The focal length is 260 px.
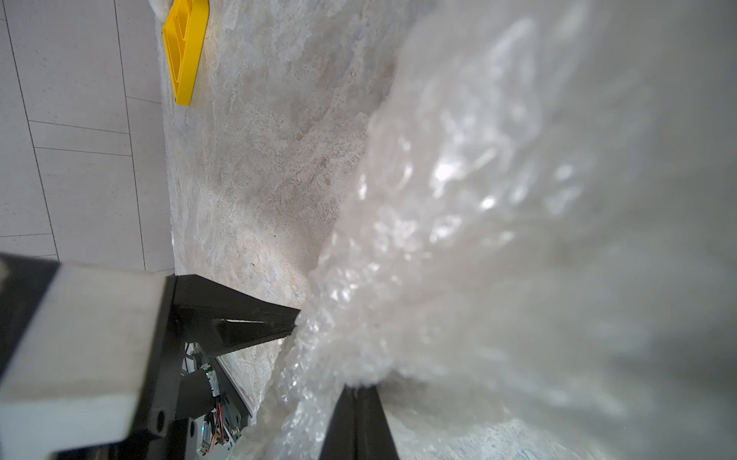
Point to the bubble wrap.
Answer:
[479,239]

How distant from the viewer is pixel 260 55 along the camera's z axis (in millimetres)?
230

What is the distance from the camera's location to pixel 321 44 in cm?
17.6

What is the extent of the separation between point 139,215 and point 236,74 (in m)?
0.470

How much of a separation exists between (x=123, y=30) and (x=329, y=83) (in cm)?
56.7

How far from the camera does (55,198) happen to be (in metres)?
0.473

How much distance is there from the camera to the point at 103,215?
0.521 m

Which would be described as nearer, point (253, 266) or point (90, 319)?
point (90, 319)

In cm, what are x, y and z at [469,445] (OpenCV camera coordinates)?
(5.8, 10.0, 13.5)

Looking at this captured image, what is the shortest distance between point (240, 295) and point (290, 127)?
0.129m

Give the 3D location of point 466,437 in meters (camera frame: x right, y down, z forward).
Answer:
(0.056, 0.096, 0.134)

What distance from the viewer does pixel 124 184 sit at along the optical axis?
1.741ft

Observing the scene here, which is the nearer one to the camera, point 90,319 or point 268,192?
point 90,319

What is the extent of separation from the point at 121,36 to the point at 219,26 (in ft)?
1.215

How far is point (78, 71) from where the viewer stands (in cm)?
45.1

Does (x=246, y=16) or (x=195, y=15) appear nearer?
(x=246, y=16)

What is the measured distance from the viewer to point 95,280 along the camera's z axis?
0.086 m

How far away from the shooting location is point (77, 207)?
49.4 centimetres
